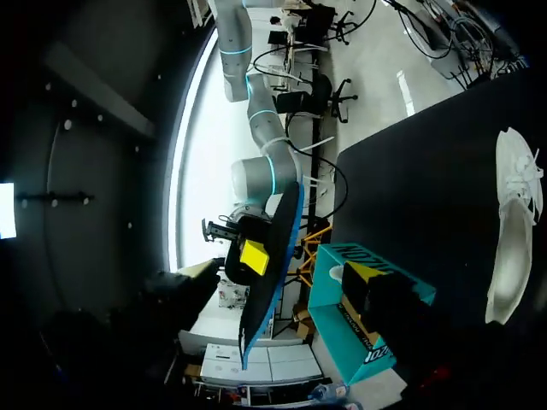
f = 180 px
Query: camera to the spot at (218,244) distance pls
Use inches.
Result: 118.3 inches.
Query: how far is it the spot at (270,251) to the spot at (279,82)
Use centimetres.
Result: 361.5 centimetres.
